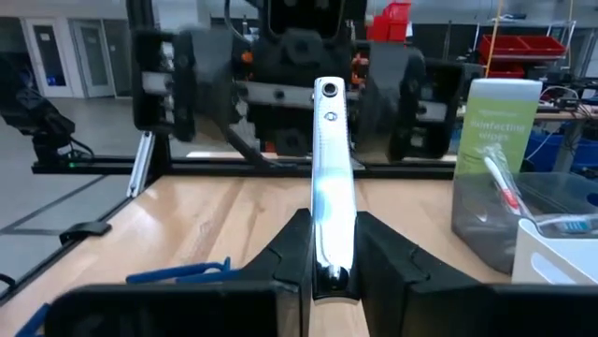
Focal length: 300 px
In this photo, of the spot at 360,175 and the slim silvery stick near 329,178, the more distant one is the spot at 360,175.
A string stretched from the slim silvery stick near 329,178 to the spot at 84,64 would measure 5.96m.
Going straight from the spot at 317,65 to the spot at 17,186 covers 3.47m.
The scene depth at the spot at 17,186 is 2.61m.
From where the picture was taken, the spot at 113,190 is about 0.59m away.
